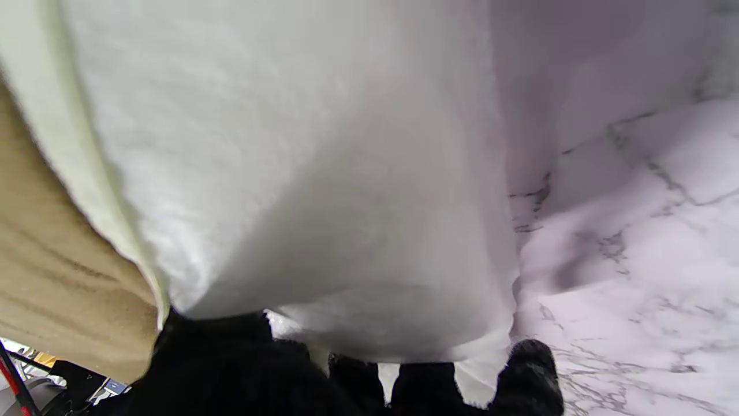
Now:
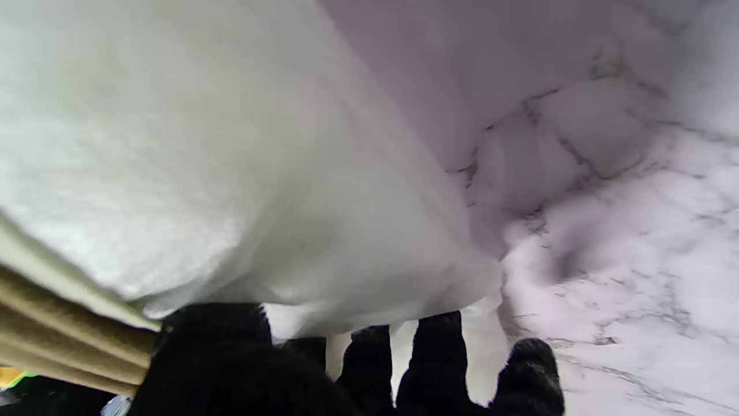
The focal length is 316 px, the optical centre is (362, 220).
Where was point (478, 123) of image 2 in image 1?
[553, 147]
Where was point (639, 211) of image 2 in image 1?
[738, 238]
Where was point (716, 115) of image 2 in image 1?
out of view
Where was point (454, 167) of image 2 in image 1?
[523, 191]
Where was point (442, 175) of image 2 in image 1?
[508, 198]
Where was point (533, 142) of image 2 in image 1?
[617, 166]
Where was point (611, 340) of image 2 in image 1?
[690, 368]
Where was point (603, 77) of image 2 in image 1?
[706, 100]
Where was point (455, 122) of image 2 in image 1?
[527, 146]
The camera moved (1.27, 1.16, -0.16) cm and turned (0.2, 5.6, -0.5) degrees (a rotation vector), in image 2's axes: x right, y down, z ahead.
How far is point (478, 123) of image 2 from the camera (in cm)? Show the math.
In image 1: (553, 147)
Lens distortion: small
Without the rotation = (553, 147) rotated by (-0.2, -5.6, 0.5) degrees = (514, 153)
Disparity in x = 514 - 478 = 36 px
Pixels from centre = 514 - 362 = 152 px
Depth = (focal length * move right - pixels from centre * move ahead) / disparity = (316 * 1.27 - 152 * (-0.16)) / 36 = (401.32 - (-24.32)) / 36 = 425.64 / 36 = 11.8 cm
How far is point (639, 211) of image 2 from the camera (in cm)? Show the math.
In image 1: (738, 238)
Lens distortion: too large to triangulate
Estimated depth ≈ 12.3 cm
